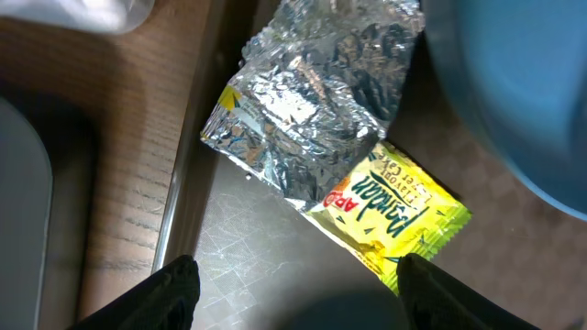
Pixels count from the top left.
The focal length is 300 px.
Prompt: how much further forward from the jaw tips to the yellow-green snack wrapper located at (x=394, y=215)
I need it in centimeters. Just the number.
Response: 5.5

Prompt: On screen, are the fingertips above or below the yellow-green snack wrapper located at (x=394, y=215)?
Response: below

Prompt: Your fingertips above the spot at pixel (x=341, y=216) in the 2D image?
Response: no

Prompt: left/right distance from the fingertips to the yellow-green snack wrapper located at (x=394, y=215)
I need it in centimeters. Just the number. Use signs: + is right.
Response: 5.1

